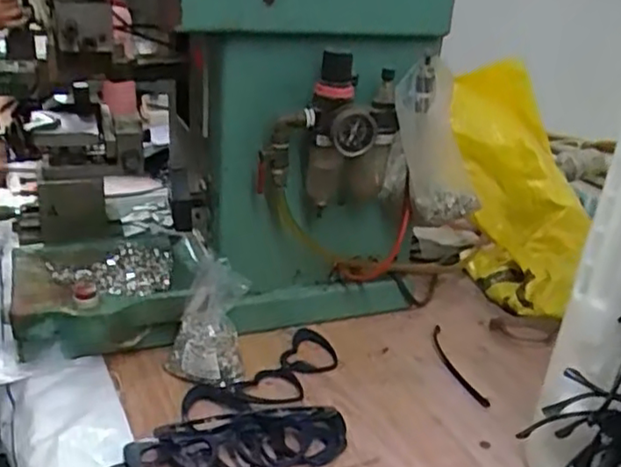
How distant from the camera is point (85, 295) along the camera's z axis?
60.0cm

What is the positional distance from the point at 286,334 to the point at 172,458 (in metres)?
0.222

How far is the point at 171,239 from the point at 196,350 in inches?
7.71

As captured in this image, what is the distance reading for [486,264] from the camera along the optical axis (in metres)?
0.864

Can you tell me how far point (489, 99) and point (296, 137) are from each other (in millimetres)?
321

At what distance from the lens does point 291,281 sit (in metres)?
0.723

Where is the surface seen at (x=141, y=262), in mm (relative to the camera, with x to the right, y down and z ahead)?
(-182, 31, 714)

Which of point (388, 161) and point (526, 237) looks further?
point (526, 237)

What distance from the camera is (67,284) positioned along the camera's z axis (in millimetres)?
656

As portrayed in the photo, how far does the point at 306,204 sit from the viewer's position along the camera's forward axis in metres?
0.654

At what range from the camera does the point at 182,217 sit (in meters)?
0.748

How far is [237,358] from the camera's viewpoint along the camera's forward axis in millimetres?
613

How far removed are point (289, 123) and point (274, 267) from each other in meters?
0.176

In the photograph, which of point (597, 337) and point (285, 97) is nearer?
point (597, 337)

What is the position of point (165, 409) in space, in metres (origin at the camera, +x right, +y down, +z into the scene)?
(-0.128, 0.155, 0.583)

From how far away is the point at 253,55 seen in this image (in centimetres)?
59.3

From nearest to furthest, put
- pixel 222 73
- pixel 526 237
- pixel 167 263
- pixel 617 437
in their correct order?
pixel 617 437 → pixel 222 73 → pixel 167 263 → pixel 526 237

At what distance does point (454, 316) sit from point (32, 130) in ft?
1.707

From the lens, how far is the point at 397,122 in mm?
616

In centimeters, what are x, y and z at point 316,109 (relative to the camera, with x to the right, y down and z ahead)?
(0.5, -11.3, 60.1)

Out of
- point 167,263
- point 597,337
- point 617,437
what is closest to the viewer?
point 617,437

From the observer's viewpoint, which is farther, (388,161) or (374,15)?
(374,15)

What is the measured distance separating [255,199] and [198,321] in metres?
0.130
